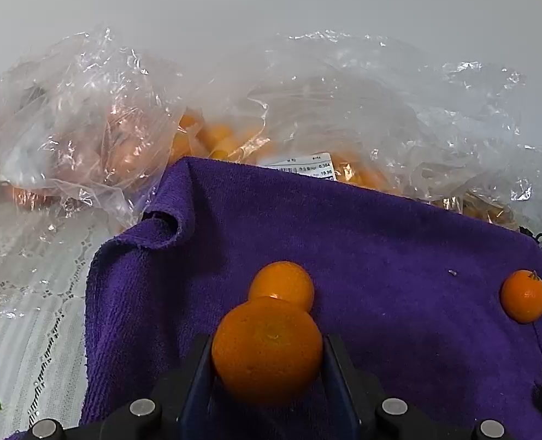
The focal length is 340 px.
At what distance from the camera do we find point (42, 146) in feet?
0.594

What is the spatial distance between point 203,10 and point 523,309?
0.364 meters

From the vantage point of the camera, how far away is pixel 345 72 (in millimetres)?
268

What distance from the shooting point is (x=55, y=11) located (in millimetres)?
235

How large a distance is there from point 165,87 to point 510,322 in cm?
31.2

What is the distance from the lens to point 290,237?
219 mm

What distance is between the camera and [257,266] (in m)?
0.193

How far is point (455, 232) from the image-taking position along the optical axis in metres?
0.243

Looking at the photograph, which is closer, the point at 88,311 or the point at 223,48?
the point at 88,311

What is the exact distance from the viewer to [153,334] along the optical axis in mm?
124

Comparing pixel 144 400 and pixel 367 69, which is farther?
pixel 367 69

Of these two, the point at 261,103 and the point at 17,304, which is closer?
the point at 17,304

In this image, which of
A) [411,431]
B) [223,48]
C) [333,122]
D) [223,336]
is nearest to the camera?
[411,431]

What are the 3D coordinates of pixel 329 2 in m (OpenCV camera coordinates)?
(0.054, -0.206, 0.264)

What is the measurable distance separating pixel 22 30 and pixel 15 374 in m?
0.334

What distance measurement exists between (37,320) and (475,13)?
45.6 cm

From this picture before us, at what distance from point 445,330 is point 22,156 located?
0.297 meters

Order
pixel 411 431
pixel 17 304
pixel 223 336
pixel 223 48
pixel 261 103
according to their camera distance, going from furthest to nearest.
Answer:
1. pixel 223 48
2. pixel 261 103
3. pixel 17 304
4. pixel 223 336
5. pixel 411 431

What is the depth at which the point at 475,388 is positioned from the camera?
14.9 centimetres

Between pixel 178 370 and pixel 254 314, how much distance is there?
0.101 ft

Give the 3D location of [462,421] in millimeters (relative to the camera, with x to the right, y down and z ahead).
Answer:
(101, 101, 131)

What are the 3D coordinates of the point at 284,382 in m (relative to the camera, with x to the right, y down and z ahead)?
(0.004, 0.050, 0.095)

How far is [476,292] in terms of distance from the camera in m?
0.218
